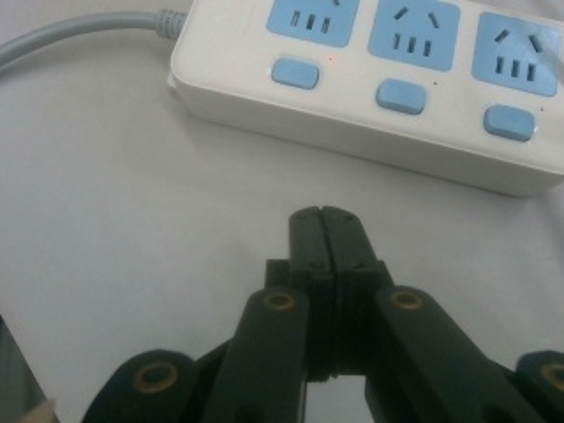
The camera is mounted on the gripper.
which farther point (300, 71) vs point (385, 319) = point (300, 71)
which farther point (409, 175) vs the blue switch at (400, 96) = point (409, 175)
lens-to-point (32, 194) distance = 7 inches
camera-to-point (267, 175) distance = 7 inches
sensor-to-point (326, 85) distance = 6 inches
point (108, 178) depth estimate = 7 inches
